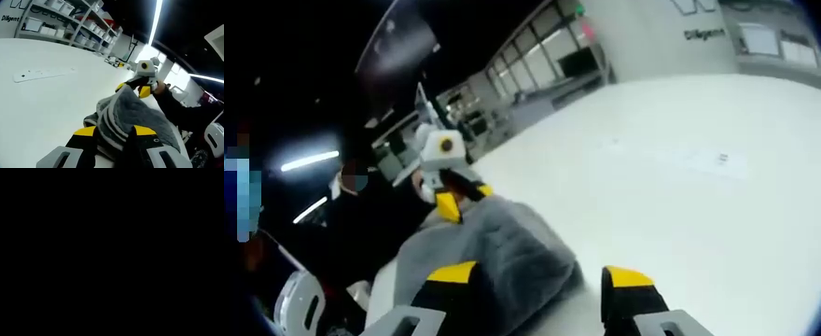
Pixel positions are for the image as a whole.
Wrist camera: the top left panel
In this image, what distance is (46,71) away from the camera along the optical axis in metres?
0.232

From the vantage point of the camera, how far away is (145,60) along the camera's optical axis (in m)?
0.310

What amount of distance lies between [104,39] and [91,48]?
2.980 ft

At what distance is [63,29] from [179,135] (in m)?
2.805

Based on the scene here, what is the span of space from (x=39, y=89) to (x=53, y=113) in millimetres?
77

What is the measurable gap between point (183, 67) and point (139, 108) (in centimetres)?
660.5

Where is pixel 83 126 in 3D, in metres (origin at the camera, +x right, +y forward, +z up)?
(-0.054, 0.149, -0.078)

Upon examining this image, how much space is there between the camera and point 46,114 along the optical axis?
0.122 meters

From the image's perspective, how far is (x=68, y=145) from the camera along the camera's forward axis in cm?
6.3

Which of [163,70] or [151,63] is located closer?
[151,63]

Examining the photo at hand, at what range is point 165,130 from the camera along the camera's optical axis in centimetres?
12.6

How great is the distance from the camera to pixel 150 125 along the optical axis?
13.9cm

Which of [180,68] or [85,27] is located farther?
[180,68]

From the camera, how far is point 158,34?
11.681 feet

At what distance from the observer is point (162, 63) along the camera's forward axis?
5.175 meters

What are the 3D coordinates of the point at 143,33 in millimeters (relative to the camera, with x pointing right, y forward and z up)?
(1707, 4253, 2846)

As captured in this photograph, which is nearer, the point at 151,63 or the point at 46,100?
the point at 46,100
